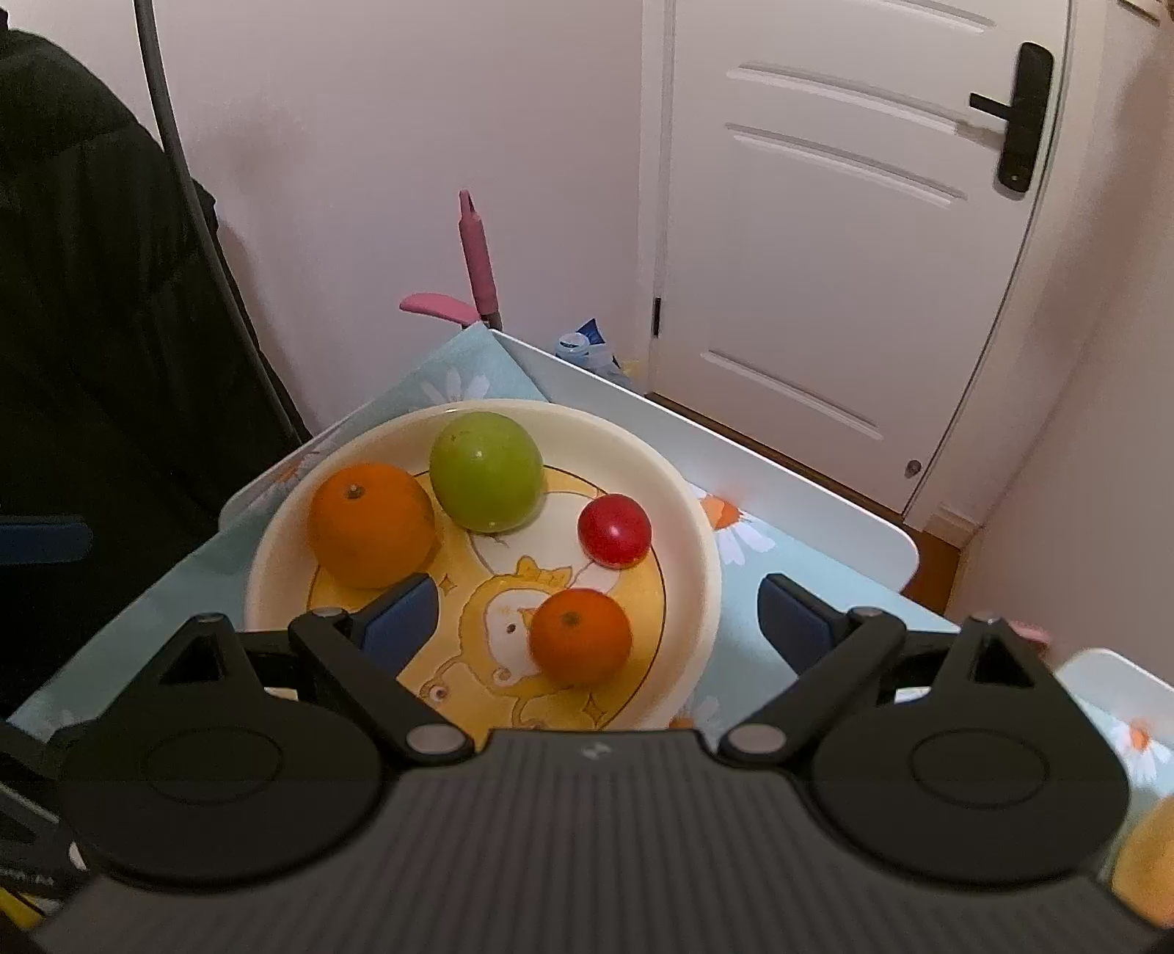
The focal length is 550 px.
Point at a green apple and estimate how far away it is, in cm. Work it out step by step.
Pixel: (483, 465)
Endpoints: (486, 412), (486, 533)
Size in the image = 533 - 412 = 121 px
Actual size: about 5.4 cm
Distance from the camera = focal length * actual size / size in the image = 550 * 5.4 / 121 = 24.5 cm
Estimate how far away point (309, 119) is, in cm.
52.7
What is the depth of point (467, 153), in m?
0.758
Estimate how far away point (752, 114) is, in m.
0.892
